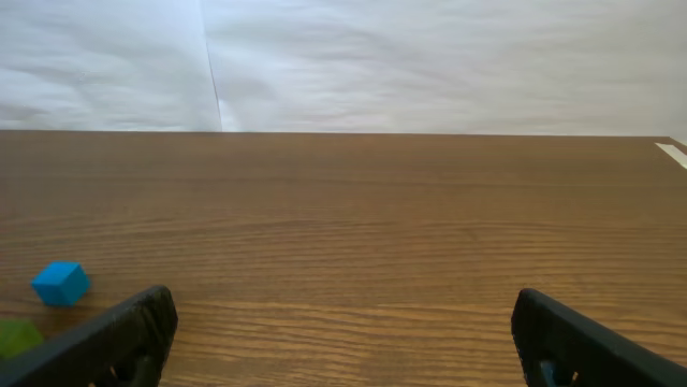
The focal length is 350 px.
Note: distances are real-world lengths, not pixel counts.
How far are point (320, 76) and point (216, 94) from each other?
183 millimetres

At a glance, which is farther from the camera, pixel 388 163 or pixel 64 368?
pixel 388 163

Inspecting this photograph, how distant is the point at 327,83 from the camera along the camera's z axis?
58.7 cm

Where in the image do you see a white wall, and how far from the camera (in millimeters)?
[429, 65], 566 millimeters

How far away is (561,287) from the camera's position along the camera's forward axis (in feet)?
1.09

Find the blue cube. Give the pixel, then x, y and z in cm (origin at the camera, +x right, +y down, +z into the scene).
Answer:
(59,283), at (-24.2, 7.4, 29.9)

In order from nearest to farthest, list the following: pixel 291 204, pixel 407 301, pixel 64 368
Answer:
1. pixel 64 368
2. pixel 407 301
3. pixel 291 204

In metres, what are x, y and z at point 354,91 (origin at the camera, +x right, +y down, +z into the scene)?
(0.022, -0.178, 0.594)

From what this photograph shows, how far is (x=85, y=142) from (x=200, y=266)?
42.3 cm

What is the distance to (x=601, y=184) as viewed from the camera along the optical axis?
0.49 metres

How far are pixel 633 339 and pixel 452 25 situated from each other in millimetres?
456

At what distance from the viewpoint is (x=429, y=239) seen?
39.2cm

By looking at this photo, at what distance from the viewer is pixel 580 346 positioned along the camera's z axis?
7.3 centimetres

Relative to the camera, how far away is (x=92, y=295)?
1.056ft

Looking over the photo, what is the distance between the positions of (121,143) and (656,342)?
2.419ft

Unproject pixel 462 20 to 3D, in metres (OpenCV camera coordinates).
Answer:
(0.181, -0.266, 0.528)

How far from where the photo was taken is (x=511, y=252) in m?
0.37

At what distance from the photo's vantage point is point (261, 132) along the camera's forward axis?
2.089 ft

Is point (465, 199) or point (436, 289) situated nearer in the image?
point (436, 289)
